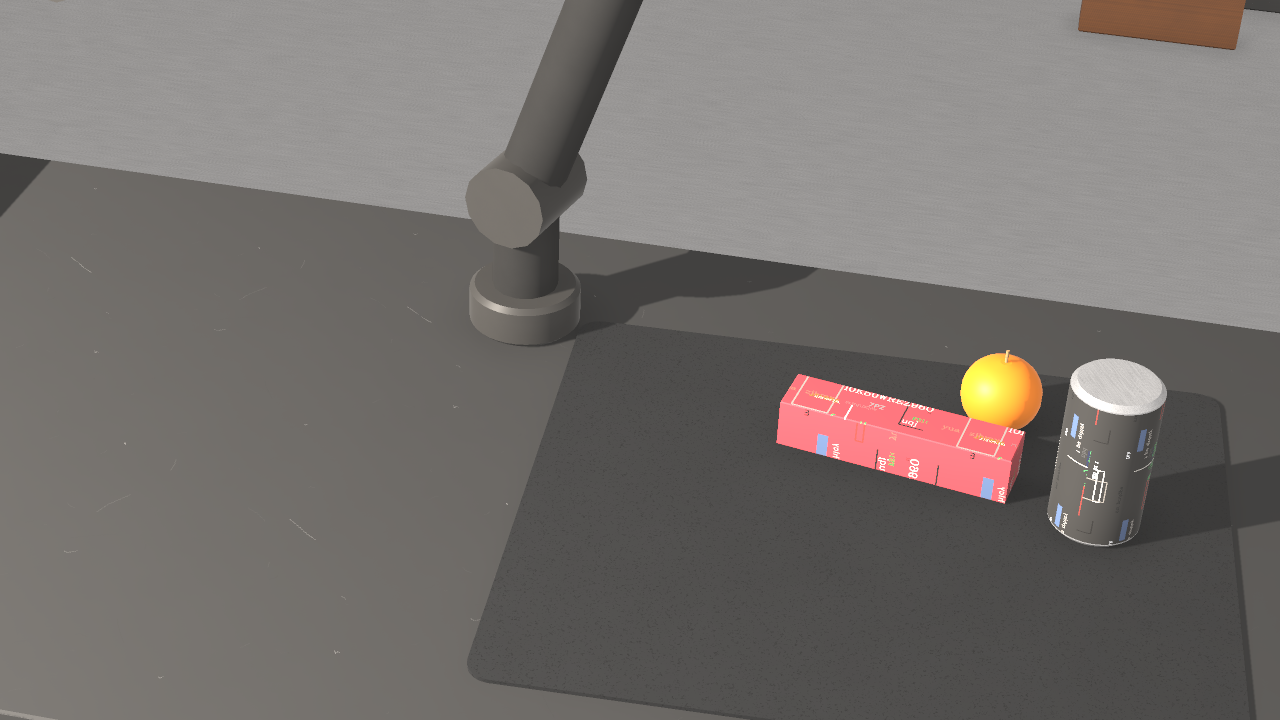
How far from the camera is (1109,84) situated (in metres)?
4.017

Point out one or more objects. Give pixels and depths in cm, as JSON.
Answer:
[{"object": "box", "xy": [901, 438], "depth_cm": 163.6}]

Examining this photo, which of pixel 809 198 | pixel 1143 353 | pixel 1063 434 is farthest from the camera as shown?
pixel 809 198

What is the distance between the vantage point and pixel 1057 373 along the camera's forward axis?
178.2 cm

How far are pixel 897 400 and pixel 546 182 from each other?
1.030 ft

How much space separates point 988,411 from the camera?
5.500 feet

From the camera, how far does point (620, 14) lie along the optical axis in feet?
5.287

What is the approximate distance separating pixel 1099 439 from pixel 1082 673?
0.543 feet

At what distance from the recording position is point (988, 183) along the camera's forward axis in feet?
12.123

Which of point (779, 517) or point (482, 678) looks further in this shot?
point (779, 517)

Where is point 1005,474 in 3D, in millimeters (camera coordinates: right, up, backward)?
(263, -82, -1617)

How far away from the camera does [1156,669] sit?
4.879 ft

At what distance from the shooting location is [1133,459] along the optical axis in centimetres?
154.9

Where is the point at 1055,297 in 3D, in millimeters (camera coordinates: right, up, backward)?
(630, 95, -3407)

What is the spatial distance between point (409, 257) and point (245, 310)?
154 millimetres

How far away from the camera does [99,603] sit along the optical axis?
4.935 ft

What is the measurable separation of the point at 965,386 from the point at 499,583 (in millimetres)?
398

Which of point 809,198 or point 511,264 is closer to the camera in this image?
point 511,264
